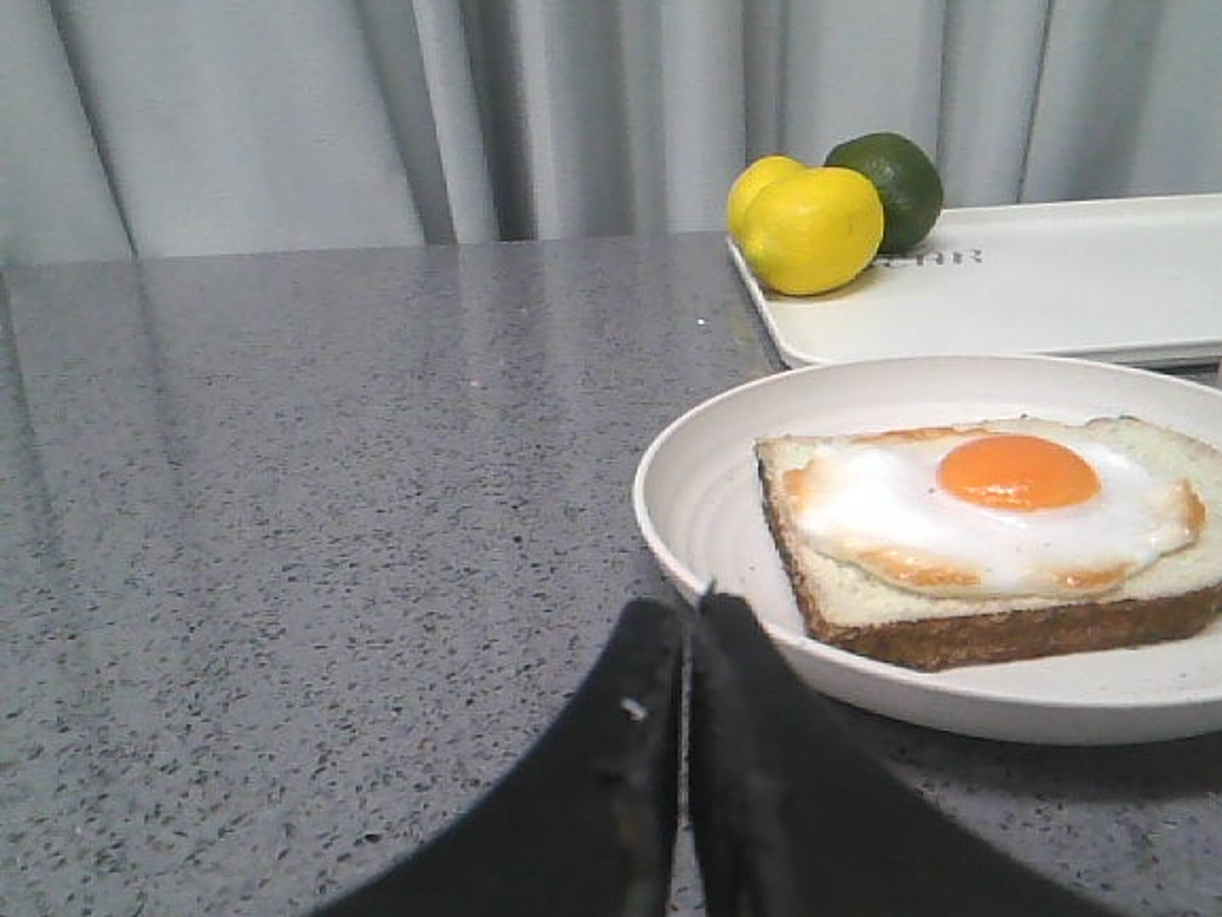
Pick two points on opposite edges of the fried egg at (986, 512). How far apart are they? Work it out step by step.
True size ≈ 10.8 cm
Opposite edges: (793, 512), (1203, 512)
Size in the image = 1203 − 793 = 410 px
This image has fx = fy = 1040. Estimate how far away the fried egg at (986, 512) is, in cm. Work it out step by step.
Depth = focal length × true size / size in the image = 1040 × 10.8 / 410 = 27.4 cm
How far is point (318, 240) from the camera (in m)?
0.687
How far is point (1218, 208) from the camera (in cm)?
65.4
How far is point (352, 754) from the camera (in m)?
0.235
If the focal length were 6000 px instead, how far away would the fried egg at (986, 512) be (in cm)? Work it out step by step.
Depth = focal length × true size / size in the image = 6000 × 10.8 / 410 = 158.0 cm
